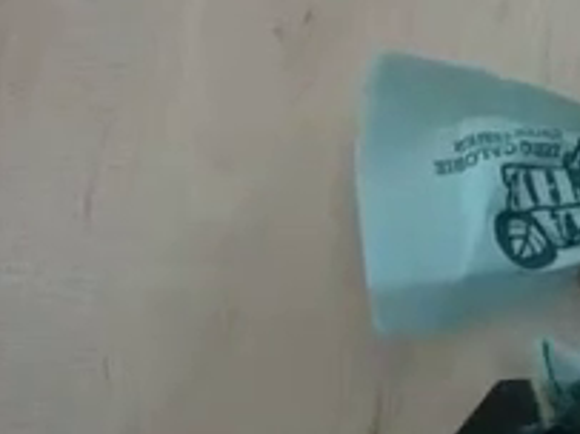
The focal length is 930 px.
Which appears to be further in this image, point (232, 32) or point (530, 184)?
point (232, 32)

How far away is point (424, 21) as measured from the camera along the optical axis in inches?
5.11

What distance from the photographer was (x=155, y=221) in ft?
0.420

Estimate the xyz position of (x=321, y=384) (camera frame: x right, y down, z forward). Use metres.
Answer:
(0.004, 0.022, 0.121)

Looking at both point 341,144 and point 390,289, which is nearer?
point 390,289

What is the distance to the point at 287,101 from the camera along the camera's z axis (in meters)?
0.130

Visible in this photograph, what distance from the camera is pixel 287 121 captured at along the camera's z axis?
0.129m

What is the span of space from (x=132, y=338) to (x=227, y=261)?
15mm

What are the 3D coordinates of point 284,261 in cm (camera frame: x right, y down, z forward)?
(0.0, 0.6, 12.5)

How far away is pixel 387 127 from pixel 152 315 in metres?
0.040

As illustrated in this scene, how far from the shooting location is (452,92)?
4.53 inches

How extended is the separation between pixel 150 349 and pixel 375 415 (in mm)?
30

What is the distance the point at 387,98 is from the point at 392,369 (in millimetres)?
35

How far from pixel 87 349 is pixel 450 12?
0.067 m

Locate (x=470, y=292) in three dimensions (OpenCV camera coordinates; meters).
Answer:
(0.021, 0.009, 0.106)

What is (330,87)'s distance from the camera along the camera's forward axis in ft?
0.424

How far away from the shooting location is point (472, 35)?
0.129 metres

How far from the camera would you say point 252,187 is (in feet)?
0.418

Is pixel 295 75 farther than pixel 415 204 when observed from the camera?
Yes

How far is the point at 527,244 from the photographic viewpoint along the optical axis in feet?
0.354

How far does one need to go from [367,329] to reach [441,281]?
0.061 feet
